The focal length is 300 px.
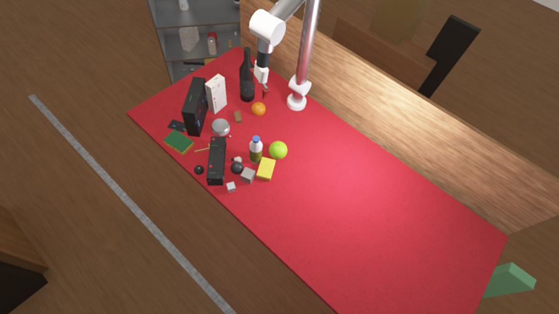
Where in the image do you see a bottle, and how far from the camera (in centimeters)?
(246, 78), 137.9 centimeters

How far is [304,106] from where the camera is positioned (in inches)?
60.24

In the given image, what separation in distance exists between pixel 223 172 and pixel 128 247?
0.963 meters

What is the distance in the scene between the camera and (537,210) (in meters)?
1.139

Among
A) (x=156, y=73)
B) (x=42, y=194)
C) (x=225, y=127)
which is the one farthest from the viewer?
(x=156, y=73)

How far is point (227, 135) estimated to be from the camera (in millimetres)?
1403

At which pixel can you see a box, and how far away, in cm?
(216,93), 136.6 cm

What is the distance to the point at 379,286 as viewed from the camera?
3.641 ft

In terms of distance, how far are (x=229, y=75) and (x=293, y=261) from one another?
1.023 metres

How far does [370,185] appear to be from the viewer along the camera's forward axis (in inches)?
52.48

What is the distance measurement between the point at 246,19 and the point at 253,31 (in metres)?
0.809

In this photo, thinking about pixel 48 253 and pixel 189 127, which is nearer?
pixel 189 127

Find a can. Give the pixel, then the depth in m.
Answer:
[220,127], 1.381 m

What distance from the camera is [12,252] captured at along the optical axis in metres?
1.431

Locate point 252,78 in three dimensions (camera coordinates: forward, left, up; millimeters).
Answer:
(1100, 99, 294)

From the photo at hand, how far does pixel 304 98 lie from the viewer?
152.4cm

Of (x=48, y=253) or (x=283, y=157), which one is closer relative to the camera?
(x=283, y=157)

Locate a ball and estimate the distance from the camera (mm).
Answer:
(236, 167), 1256 mm

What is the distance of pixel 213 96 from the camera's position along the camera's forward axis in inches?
53.70

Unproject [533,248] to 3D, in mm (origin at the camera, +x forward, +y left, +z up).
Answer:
(2006, -1721, -624)

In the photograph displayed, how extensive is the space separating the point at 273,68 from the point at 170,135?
2.363ft
